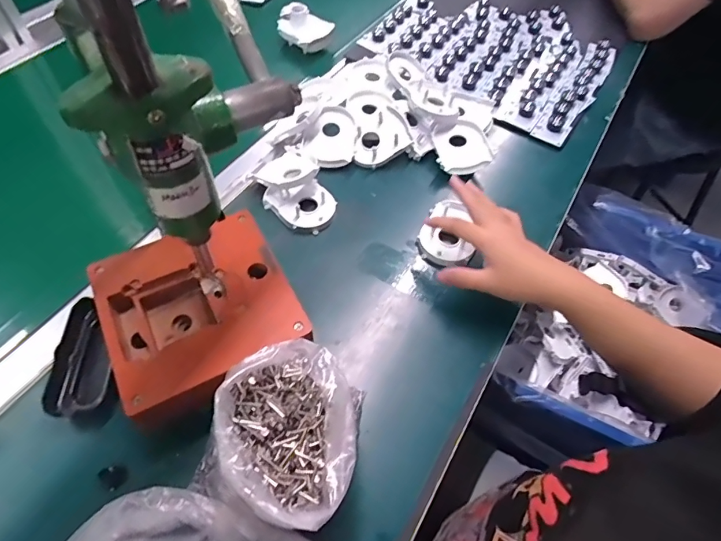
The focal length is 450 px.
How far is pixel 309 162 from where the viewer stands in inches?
21.01

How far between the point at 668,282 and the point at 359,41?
64.2cm

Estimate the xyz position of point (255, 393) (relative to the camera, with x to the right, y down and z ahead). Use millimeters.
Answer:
(-76, 89, 329)

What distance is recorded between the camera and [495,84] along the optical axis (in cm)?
66.4

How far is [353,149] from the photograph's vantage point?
1.847ft

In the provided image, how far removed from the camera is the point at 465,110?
2.029 ft

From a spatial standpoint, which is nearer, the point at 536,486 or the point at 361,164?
the point at 536,486

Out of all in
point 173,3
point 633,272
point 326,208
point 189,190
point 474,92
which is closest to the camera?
point 173,3

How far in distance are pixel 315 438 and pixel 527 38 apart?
2.373 feet

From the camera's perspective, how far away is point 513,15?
76.4 cm

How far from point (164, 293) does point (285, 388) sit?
15.6cm

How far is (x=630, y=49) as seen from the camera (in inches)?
29.48

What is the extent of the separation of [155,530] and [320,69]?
2.329 ft

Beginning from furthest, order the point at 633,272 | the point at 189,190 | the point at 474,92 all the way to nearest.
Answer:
the point at 633,272
the point at 474,92
the point at 189,190

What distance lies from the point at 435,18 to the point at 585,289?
1.859ft

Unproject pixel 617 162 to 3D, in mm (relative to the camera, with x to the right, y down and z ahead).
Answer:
(582, -245, 1023)

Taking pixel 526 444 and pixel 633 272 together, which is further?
pixel 633 272

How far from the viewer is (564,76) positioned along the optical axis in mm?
698

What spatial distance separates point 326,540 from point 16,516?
12.28 inches

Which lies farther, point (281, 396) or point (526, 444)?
point (526, 444)

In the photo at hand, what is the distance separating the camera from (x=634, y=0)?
77.4cm

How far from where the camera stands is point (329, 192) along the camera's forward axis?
0.539 metres

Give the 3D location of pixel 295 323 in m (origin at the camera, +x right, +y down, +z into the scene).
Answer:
(-0.054, 0.045, 0.379)
